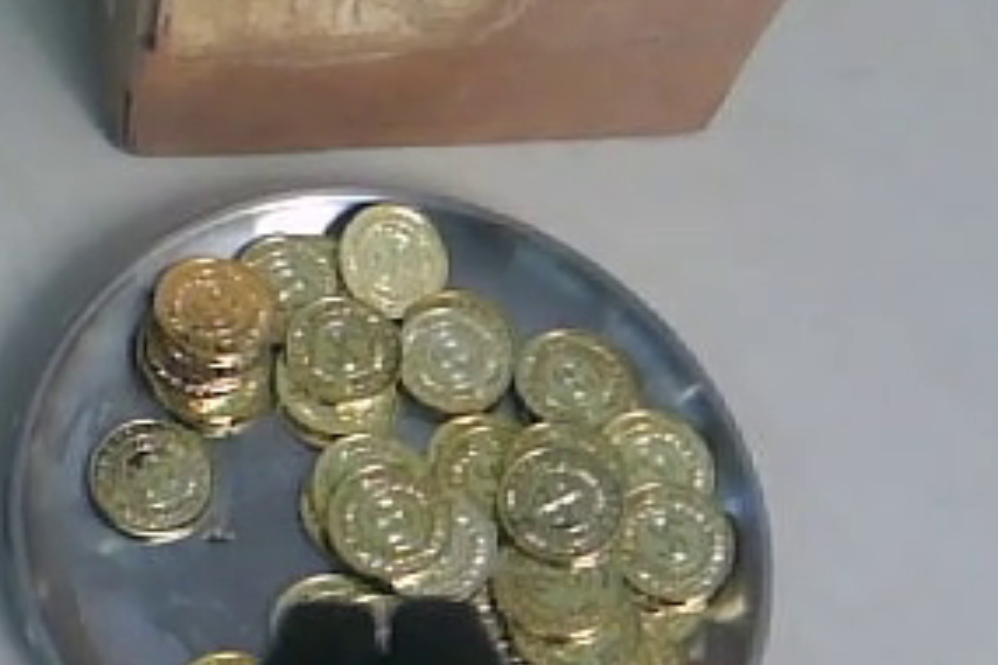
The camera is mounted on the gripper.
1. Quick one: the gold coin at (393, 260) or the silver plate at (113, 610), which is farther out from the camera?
The more distant is the gold coin.
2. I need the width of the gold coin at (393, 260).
Somewhere near 32 mm.
